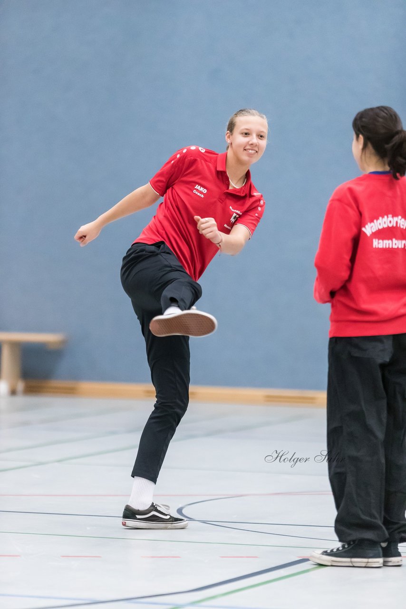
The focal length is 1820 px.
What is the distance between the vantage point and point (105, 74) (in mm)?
16875

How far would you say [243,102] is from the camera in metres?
16.0

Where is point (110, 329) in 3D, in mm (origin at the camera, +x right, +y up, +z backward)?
(-863, -227, -16906)

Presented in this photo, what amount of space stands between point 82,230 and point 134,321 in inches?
395

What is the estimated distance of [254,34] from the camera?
15.9 m

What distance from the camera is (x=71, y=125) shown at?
17.1m

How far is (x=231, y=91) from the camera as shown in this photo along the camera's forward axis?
52.7 feet

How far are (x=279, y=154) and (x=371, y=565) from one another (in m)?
11.0

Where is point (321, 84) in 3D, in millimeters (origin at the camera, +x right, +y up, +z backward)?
(1005, 1867, -15500)

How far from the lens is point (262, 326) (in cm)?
1590

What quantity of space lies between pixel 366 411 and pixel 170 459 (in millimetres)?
4579

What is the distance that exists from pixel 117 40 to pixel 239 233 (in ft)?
35.0

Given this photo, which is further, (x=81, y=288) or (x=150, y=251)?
(x=81, y=288)

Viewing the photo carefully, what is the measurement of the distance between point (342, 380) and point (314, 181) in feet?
34.8

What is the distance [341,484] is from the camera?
5.08 meters

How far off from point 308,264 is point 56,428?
418 cm

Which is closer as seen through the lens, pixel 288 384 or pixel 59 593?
pixel 59 593

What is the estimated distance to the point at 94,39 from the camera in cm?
1692

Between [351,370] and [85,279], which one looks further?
[85,279]

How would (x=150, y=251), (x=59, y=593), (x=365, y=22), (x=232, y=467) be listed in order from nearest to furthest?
(x=59, y=593) < (x=150, y=251) < (x=232, y=467) < (x=365, y=22)

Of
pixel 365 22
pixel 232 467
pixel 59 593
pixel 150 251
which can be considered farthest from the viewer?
pixel 365 22

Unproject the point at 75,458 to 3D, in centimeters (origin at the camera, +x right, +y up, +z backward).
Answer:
(-67, -81, -955)

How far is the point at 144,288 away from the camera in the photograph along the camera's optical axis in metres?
6.17
